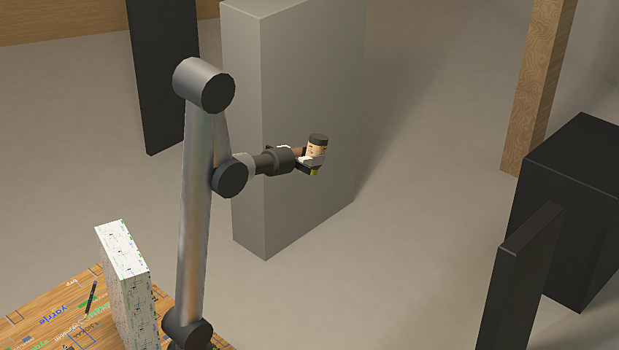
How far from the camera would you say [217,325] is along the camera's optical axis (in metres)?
2.60

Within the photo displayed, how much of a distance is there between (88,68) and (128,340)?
116.13 inches

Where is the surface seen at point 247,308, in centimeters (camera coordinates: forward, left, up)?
(267.3, 23.1, -49.3)

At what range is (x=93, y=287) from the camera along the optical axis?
1789mm

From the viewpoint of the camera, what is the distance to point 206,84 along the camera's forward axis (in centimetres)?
123.8

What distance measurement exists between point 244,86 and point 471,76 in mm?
2104

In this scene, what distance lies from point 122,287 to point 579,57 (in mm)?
3668

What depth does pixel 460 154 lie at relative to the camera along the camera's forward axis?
11.584ft

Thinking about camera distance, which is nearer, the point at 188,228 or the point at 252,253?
the point at 188,228

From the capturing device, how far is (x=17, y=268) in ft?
9.26

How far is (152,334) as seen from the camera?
60.75 inches

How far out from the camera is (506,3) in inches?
194.57

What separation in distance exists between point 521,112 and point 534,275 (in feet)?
4.08

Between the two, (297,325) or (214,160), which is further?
(297,325)

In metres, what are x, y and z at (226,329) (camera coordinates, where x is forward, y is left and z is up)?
(2.587, 0.297, -0.553)

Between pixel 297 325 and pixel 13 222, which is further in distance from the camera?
pixel 13 222

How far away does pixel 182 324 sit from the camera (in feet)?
4.99

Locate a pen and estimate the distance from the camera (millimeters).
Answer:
[90,299], 1756 millimeters
